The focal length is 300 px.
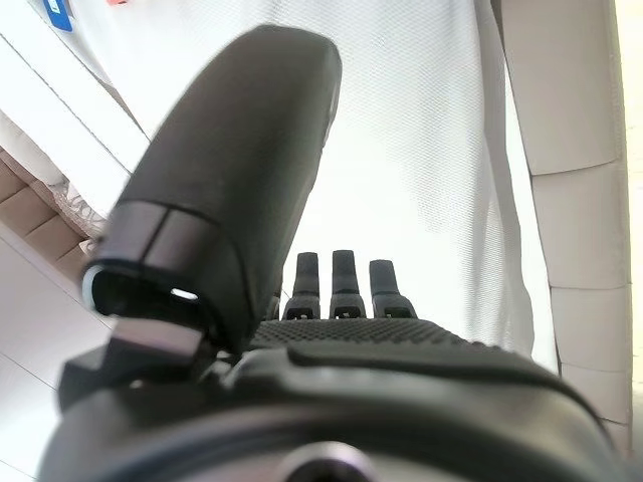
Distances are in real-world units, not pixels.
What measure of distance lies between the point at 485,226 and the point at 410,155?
0.149 m

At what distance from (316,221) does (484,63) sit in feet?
0.839

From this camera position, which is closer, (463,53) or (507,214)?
(463,53)

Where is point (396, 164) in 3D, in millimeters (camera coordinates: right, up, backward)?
(106, 80, -328)

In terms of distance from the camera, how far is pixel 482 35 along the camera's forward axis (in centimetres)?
30.9

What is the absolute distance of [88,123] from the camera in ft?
2.403

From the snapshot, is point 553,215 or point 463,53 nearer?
point 463,53

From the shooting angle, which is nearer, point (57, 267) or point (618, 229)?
point (618, 229)

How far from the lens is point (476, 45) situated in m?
0.300

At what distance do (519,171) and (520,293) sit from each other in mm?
233

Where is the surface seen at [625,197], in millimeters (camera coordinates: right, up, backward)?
(441, 56, -407)

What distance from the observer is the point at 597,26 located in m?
0.310

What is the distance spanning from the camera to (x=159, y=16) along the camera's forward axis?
348 millimetres

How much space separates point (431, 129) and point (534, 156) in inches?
7.74

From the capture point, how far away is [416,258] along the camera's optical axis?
1.303ft

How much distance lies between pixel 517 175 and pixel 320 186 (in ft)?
0.891

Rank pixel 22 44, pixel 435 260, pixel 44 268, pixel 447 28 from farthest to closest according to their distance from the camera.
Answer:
1. pixel 44 268
2. pixel 22 44
3. pixel 435 260
4. pixel 447 28

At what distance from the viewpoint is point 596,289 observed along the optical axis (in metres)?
0.506

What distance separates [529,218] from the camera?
0.459m

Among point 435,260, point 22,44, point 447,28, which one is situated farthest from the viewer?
point 22,44

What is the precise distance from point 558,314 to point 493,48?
0.513m

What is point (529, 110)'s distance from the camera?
0.368 metres

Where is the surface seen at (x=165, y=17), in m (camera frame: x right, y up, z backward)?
(-0.149, 0.248, -0.344)
